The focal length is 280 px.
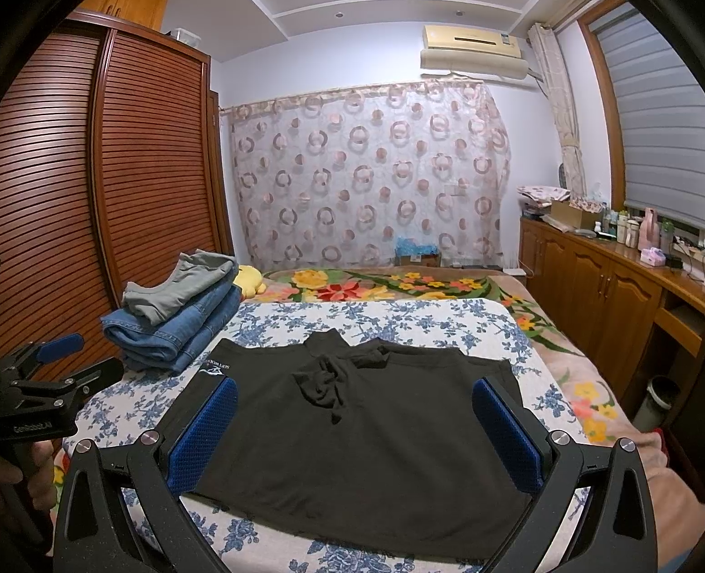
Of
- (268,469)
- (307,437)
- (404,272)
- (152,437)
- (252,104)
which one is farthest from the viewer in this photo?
(252,104)

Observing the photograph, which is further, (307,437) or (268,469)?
(307,437)

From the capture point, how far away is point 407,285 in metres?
1.282

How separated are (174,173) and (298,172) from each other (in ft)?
3.901

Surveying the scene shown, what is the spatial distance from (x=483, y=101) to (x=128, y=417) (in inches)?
96.16

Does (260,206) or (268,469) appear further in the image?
(260,206)

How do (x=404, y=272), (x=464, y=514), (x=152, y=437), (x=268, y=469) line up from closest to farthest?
(x=152, y=437)
(x=464, y=514)
(x=268, y=469)
(x=404, y=272)

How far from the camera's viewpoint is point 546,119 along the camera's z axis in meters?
1.573

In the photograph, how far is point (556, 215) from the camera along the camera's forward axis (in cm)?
143.5

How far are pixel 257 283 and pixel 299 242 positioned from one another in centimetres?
98.1

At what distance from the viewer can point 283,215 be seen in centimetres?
219.5

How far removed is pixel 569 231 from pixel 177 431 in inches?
71.64

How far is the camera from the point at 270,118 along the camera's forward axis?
6.367 feet

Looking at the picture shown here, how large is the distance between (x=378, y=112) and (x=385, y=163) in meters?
0.420

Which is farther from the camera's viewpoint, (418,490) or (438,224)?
(438,224)

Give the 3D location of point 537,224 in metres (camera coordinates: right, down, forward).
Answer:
(1.283, -0.445, 1.633)

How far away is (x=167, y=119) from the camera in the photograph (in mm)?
883

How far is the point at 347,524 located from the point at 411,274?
1352 mm

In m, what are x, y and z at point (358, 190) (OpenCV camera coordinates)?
(0.044, -0.719, 2.047)

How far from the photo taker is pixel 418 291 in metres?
1.203

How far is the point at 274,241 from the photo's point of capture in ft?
7.481

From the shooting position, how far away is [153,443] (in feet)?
0.192

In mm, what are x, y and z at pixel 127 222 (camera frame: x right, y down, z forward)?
(-809, -241, 763)
